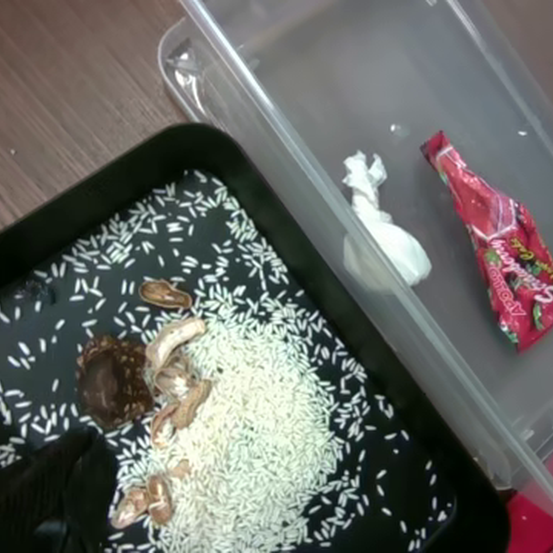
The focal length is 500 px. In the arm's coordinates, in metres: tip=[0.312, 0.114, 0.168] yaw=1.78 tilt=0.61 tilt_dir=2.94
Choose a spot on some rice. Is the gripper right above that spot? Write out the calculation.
Rice: pixel (245, 415)
Going straight down, the gripper lands at: (260, 373)
Offset right in the image ≈ -0.008 m
Offset up in the image ≈ -0.022 m
Image right, in the arm's axes = (cos(yaw), sin(yaw)) = (cos(1.78), sin(1.78)) = (-0.208, 0.978)
Image up, in the arm's axes = (-sin(yaw), cos(yaw)) = (-0.978, -0.208)
Move = offset right × image right + offset up × image up = -0.008 × (-0.208, 0.978) + (-0.022) × (-0.978, -0.208) = (0.023, -0.003) m
Goal = tip + move = (0.312, 0.114) + (0.023, -0.003) = (0.335, 0.111) m
Length of the move = √(0.023² + (-0.003)²) = 0.023 m
Lined up (within 0.02 m)? 0.023 ≥ 0.02, so no
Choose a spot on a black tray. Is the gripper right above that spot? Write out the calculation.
Black tray: pixel (45, 231)
Going straight down, the gripper lands at: (260, 373)
Offset right in the image ≈ -0.099 m
Offset up in the image ≈ 0.066 m
Image right, in the arm's axes = (cos(yaw), sin(yaw)) = (cos(1.78), sin(1.78)) = (-0.208, 0.978)
Image up, in the arm's axes = (-sin(yaw), cos(yaw)) = (-0.978, -0.208)
Move = offset right × image right + offset up × image up = -0.099 × (-0.208, 0.978) + 0.066 × (-0.978, -0.208) = (-0.044, -0.111) m
Goal = tip + move = (0.312, 0.114) + (-0.044, -0.111) = (0.268, 0.003) m
Length of the move = √((-0.044)² + (-0.111)²) = 0.119 m
Lined up (within 0.02 m)? 0.119 ≥ 0.02, so no
